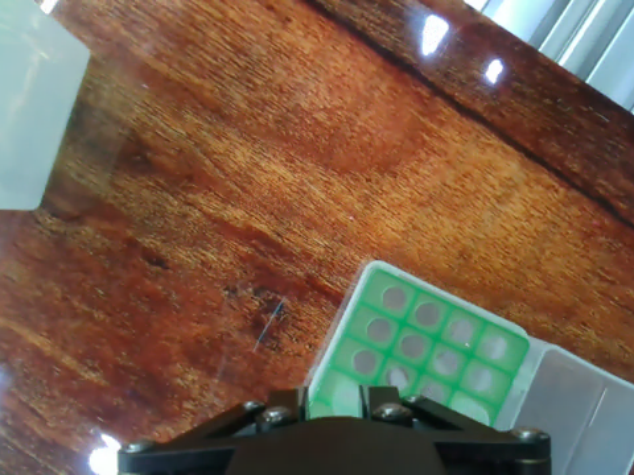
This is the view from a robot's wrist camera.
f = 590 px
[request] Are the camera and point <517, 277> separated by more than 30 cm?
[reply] yes
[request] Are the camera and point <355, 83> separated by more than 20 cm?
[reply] yes
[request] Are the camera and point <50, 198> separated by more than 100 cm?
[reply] no
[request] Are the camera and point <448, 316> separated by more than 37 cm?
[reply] no
